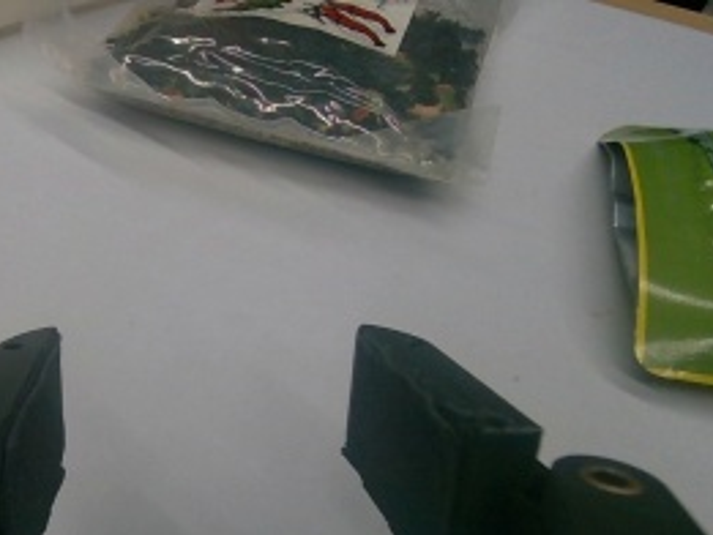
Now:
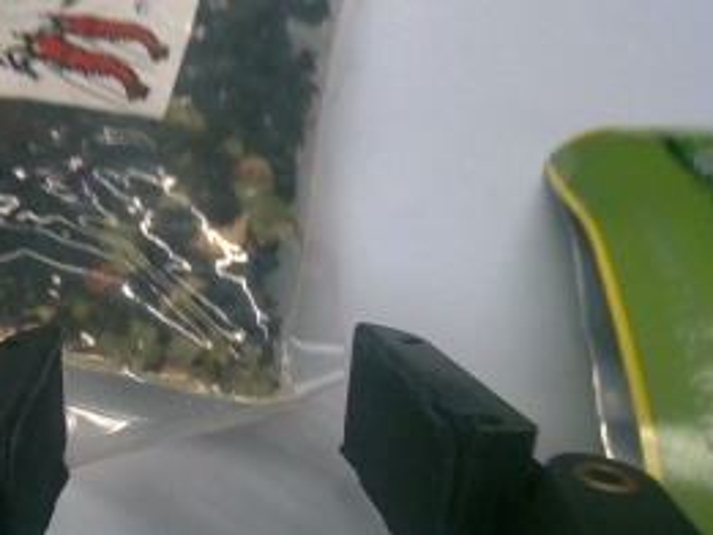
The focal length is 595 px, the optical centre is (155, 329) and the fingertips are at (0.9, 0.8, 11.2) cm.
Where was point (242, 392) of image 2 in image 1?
[434, 173]
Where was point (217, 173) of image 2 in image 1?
[424, 85]
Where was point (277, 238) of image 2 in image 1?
[456, 117]
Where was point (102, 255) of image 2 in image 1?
[363, 101]
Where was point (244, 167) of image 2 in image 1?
[439, 86]
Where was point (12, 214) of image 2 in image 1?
[316, 73]
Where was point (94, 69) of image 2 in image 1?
[354, 28]
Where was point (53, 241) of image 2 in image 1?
[338, 90]
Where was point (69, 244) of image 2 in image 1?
[346, 93]
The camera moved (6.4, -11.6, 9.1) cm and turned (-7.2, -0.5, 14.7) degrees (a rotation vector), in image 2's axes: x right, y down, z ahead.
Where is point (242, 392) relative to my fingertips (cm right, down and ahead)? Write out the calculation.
Match in image 1: (434, 173)
Lens distortion: small
Without the rotation = (434, 173) rotated by (7.2, 0.5, -14.7) degrees = (393, 18)
Disparity in y = 18 - 392 = -374 px
Pixels from centre = 18 - 329 = -311 px
Depth = (focal length * move down - pixels from centre * move ahead) / disparity = (595 * (-11.6) - (-311) * 9.1) / (-374) = (-6902 - (-2830.1)) / (-374) = -4071.9 / (-374) = 10.9 cm
Right of the camera = (x - centre x) * depth / focal length = (242 - 155) * 10.9 / 595 = 1.6 cm
Down from the camera = (y - centre y) * depth / focal length = (392 - 329) * 10.9 / 595 = 1.2 cm
From the fingertips = (right, down, depth) - fingertips = (1.6, 1.2, 10.9) - (0.9, 0.8, 11.2) = (0.7, 0.4, -0.3) cm
Is that point where the fingertips would close? yes
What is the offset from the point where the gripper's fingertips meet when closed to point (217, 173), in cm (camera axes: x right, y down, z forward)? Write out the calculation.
Match in image 1: (424, 85)
Lens distortion: small
Without the rotation = (424, 85) rotated by (7.2, 0.5, -14.7) degrees = (363, -76)
Disparity in y = -76 - 173 = -249 px
Pixels from centre = -76 - 329 = -405 px
Depth = (focal length * move down - pixels from centre * move ahead) / disparity = (595 * (-11.6) - (-405) * 9.1) / (-249) = (-6902 - (-3685.5)) / (-249) = -3216.5 / (-249) = 12.9 cm
Right of the camera = (x - centre x) * depth / focal length = (217 - 155) * 12.9 / 595 = 1.3 cm
Down from the camera = (y - centre y) * depth / focal length = (173 - 329) * 12.9 / 595 = -3.4 cm
From the fingertips = (right, down, depth) - fingertips = (1.3, -3.4, 12.9) - (0.9, 0.8, 11.2) = (0.4, -4.2, 1.7) cm
Is that point where the fingertips would close? no
